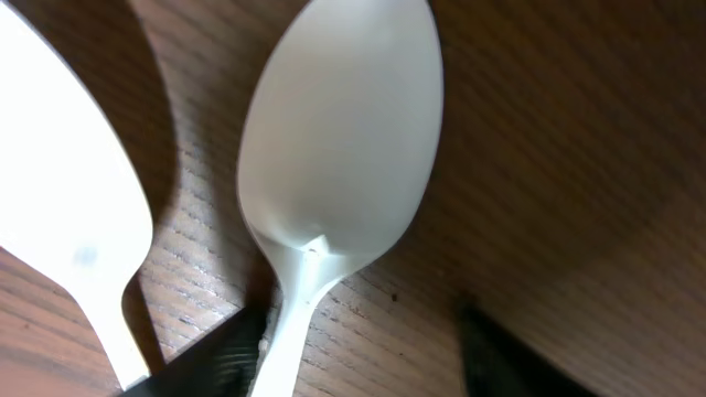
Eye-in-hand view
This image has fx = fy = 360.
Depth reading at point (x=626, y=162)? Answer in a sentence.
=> The range from the camera to point (x=626, y=162) is 8 centimetres.
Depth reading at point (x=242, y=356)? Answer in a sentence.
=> The range from the camera to point (x=242, y=356) is 8 centimetres.
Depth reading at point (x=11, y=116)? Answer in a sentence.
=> The range from the camera to point (x=11, y=116) is 6 centimetres.
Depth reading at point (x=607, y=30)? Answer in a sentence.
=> The range from the camera to point (x=607, y=30) is 6 centimetres.
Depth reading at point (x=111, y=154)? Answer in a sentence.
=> The range from the camera to point (x=111, y=154) is 7 centimetres.
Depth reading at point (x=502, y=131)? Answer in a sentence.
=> The range from the camera to point (x=502, y=131) is 7 centimetres.
